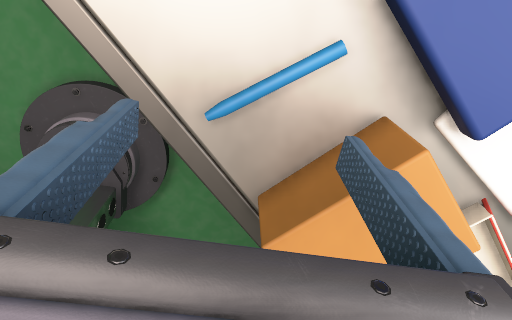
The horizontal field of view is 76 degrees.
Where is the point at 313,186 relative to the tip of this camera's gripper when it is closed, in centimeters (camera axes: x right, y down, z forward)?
(7.0, 4.3, 14.2)

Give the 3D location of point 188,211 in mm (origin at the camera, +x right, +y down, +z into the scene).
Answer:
(-263, 201, 1277)

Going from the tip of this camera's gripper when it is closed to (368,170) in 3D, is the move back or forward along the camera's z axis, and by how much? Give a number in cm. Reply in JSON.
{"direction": "back", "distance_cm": 4.0}

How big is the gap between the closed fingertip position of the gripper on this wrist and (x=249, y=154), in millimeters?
181

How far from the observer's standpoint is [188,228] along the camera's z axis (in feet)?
4.304

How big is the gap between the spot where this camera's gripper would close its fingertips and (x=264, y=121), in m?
0.167

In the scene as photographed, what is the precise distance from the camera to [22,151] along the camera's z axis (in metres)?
1.096

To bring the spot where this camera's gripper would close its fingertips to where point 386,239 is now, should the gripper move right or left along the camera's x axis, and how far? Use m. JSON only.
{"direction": "right", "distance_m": 0.065}

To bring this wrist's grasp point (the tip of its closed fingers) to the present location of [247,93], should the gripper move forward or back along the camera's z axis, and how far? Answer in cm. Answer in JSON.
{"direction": "forward", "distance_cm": 13.4}

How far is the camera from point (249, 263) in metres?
0.074

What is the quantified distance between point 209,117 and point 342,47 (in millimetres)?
153

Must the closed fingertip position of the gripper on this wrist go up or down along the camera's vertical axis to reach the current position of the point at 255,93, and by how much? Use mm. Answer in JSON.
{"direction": "up", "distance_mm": 54}

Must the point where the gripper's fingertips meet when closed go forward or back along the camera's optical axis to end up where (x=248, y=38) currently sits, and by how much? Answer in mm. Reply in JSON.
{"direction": "forward", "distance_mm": 124}

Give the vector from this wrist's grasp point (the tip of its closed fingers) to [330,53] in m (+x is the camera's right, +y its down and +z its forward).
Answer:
(0.083, -0.091, 0.118)

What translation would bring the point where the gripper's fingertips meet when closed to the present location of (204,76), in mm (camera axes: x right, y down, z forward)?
(-46, -73, 139)

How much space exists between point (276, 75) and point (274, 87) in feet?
0.040

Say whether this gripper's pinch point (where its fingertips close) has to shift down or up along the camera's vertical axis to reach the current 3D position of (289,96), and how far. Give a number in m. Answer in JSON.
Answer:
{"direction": "up", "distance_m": 0.054}

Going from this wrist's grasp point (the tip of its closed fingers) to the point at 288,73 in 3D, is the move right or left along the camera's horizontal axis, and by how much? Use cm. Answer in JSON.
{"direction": "right", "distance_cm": 4.2}

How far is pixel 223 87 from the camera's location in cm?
35.3
